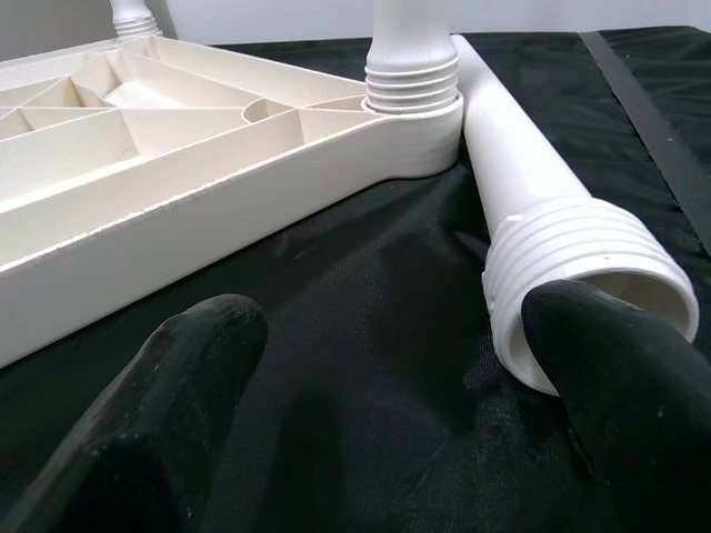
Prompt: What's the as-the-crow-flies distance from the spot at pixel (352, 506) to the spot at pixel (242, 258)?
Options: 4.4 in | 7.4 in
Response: 4.4 in

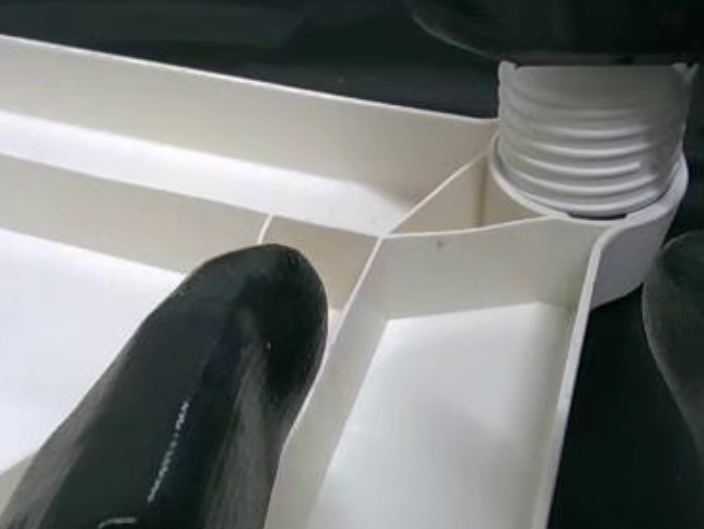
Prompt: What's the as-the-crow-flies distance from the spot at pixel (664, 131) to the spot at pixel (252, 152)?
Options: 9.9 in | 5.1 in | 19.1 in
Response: 5.1 in

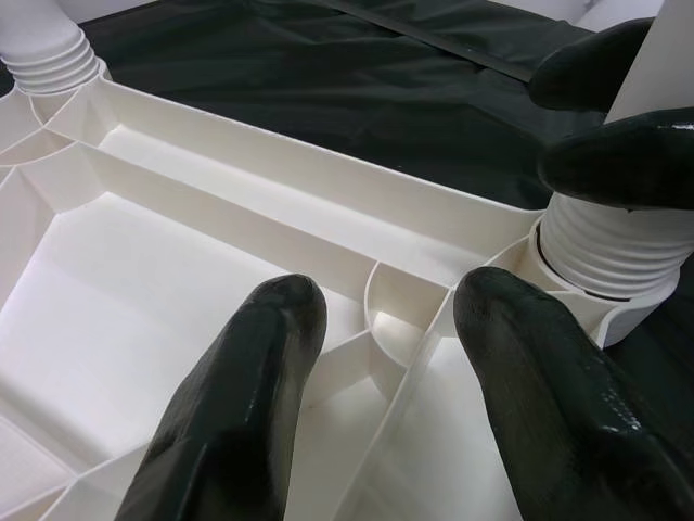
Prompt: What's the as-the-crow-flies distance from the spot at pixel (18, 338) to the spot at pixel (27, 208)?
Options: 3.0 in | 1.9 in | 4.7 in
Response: 3.0 in

